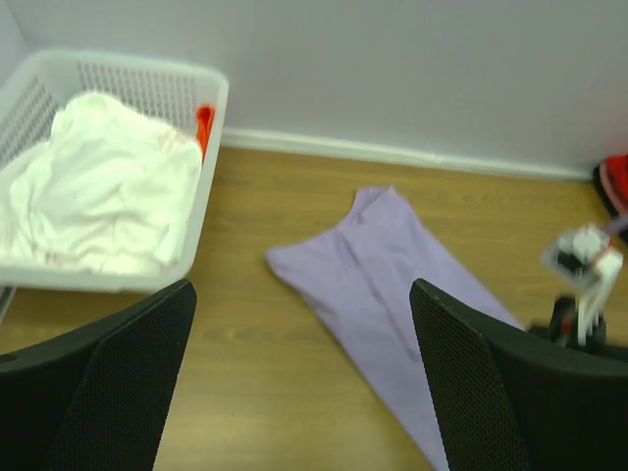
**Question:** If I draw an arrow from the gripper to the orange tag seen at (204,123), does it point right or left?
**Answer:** left

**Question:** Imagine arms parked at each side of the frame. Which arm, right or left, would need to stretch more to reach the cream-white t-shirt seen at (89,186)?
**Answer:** right

